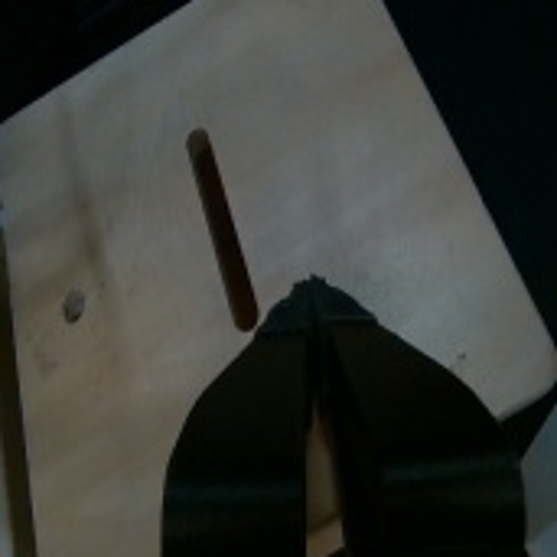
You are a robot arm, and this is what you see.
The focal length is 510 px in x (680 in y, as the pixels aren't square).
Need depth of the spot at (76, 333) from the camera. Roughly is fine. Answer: about 16 cm
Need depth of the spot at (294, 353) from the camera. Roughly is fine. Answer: about 10 cm
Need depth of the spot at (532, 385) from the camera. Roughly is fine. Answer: about 13 cm
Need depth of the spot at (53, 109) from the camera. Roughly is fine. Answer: about 19 cm
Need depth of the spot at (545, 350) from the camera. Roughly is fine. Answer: about 13 cm
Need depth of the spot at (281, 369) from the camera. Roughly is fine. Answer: about 10 cm
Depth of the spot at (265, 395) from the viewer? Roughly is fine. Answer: about 9 cm
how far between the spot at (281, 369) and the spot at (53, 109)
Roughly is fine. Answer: about 14 cm
